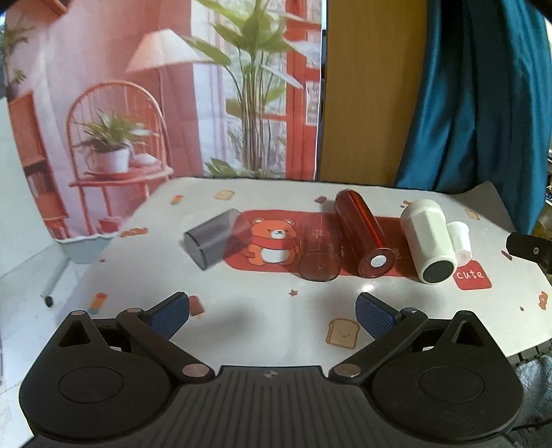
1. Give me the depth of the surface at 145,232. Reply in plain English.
I'd say 479 mm.
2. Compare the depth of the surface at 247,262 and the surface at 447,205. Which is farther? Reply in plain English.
It would be the surface at 447,205.
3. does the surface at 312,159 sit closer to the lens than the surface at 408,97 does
nope
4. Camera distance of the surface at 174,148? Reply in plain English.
About 789 mm from the camera.
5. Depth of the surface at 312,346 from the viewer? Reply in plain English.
295 mm, roughly.
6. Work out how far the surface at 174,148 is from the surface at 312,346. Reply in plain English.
They're about 755 mm apart.
